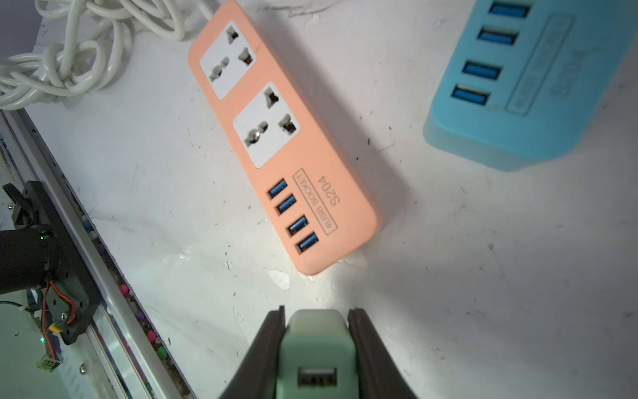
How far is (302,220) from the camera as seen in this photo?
11.6 centimetres

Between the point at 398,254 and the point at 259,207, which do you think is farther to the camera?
the point at 259,207

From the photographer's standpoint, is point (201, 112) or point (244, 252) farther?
point (201, 112)

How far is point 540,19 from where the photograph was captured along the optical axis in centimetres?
8.0

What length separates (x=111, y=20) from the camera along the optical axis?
0.721 feet

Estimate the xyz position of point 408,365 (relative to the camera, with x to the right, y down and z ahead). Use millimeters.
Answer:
(51, 86, 122)

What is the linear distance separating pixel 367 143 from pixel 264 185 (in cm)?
6.5

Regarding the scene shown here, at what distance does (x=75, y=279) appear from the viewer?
237 mm

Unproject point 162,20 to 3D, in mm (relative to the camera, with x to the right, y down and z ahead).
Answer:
(-142, -151, 207)

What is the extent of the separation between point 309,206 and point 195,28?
190mm

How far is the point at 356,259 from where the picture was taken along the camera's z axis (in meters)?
0.134

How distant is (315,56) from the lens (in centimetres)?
14.8

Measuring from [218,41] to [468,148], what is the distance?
15.2 cm

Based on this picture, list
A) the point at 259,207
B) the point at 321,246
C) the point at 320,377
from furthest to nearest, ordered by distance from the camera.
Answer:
the point at 259,207
the point at 321,246
the point at 320,377

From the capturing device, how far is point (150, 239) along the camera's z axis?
21.0 centimetres

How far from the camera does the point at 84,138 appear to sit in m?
0.260

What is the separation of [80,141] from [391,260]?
0.361 metres

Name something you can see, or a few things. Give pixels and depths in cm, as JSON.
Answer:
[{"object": "green plug", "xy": [319, 345], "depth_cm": 7.2}, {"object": "blue power strip", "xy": [535, 86], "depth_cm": 8.0}]
